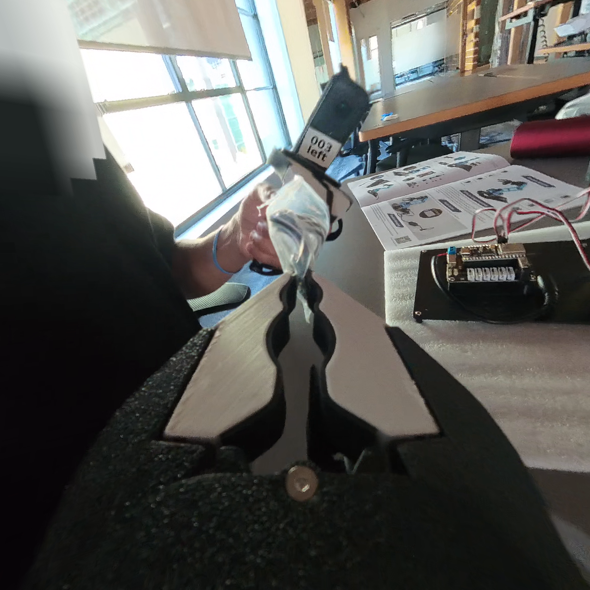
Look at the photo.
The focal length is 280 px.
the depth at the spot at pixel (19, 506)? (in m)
0.208
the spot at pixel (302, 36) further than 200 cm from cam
yep
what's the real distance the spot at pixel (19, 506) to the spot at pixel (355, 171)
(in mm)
3558
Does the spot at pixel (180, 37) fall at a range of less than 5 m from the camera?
yep
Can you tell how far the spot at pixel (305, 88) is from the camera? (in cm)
427.6
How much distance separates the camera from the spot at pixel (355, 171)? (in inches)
128.7
